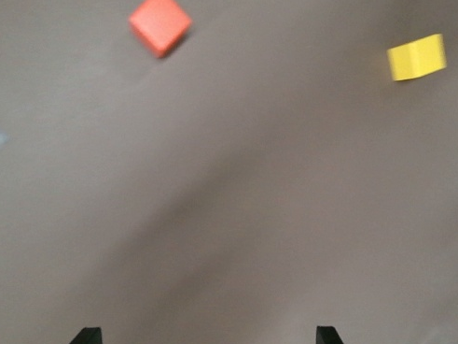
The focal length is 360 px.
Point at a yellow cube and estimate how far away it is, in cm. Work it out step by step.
Location: (415, 59)
Endpoints: (412, 41), (423, 75)
Size in the image = sqrt((423 - 412)**2 + (75 - 41)**2) = 36 px
True size ~ 5.2 cm
Distance from the camera = focal length * true size / size in the image = 360 * 5.2 / 36 = 52.0 cm
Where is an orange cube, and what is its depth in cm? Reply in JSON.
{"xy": [159, 21], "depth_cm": 41.7}
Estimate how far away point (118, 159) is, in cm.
47.3
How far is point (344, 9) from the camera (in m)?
0.520
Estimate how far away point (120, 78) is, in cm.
45.6
